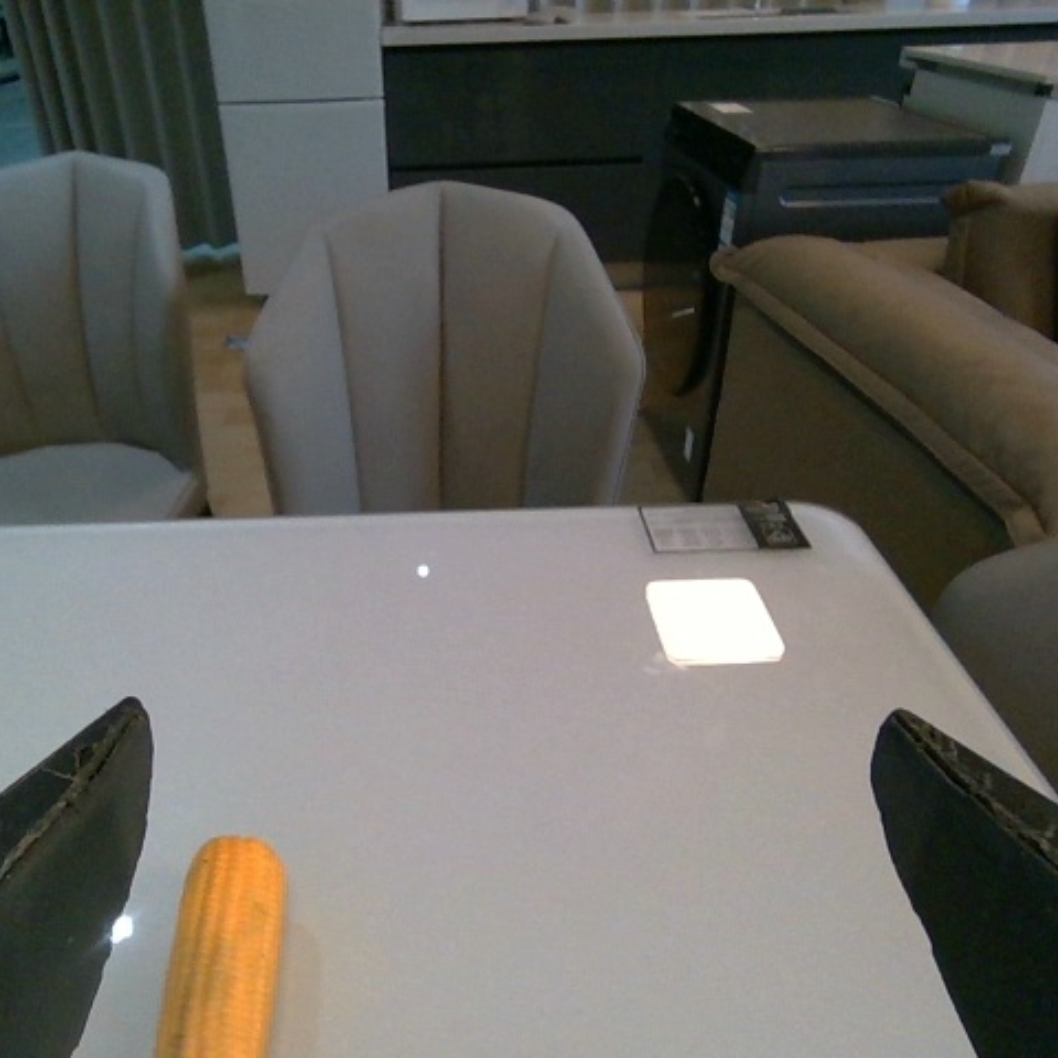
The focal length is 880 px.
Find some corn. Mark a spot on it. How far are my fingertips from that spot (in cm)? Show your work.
Where the fingertips would meet: pixel (508, 736), depth ≈ 10.0 cm
Corn: pixel (221, 986), depth ≈ 37.1 cm
Forward = object depth - fingertip depth = 37.1 - 10.0 = 27.1 cm
Right of the fingertips ≈ -10.1 cm
Down from the fingertips ≈ 16.8 cm
Total distance = √(forward² + right² + down²) = √(27.1² + (-10.1)² + 16.8²) = 33.4 cm
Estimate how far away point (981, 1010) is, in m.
0.08
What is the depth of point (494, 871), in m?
0.49
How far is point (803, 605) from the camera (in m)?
0.71
